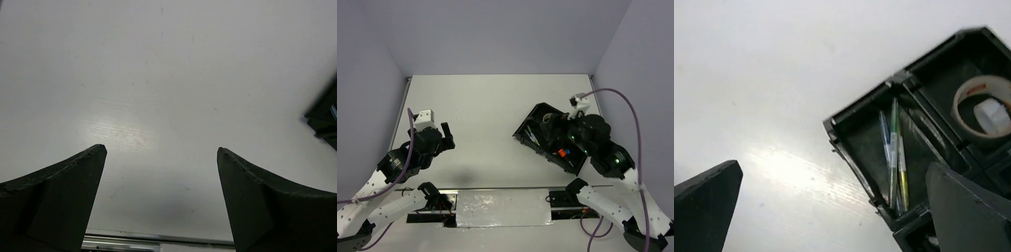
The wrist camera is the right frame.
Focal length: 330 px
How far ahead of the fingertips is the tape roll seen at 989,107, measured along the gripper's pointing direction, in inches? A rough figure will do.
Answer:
The approach depth from the fingertips to the tape roll seen at 989,107 is about 8 inches.
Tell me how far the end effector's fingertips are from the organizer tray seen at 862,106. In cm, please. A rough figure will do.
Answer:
The gap from the gripper tips to the organizer tray seen at 862,106 is around 30 centimeters.
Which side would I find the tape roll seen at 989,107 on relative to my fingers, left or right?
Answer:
To bring the tool in line with the tape roll seen at 989,107, nudge it right.
